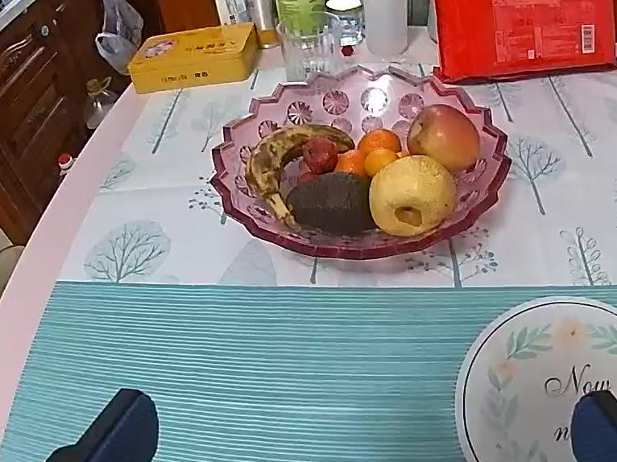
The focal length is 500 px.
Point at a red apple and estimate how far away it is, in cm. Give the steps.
Position in the image: (444, 134)
Edge pixels: (413, 120), (482, 153)
Apparent span = sqrt((482 - 413)^2 + (153 - 120)^2) = 76 px
Real span ≈ 7.2 cm
Depth = focal length * real span / apparent span = 500 * 7.2 / 76 = 47.4 cm
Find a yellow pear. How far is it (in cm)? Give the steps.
Position in the image: (412, 195)
Edge pixels: (371, 216), (451, 176)
Apparent span = sqrt((451 - 371)^2 + (216 - 176)^2) = 89 px
Real span ≈ 7.2 cm
Depth = focal length * real span / apparent span = 500 * 7.2 / 89 = 40.4 cm
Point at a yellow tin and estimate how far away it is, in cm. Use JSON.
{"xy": [193, 58], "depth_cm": 63.6}
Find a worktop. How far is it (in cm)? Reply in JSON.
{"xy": [603, 208], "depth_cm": 48.1}
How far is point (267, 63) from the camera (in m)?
0.69
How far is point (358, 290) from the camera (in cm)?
43.4
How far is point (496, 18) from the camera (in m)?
0.56
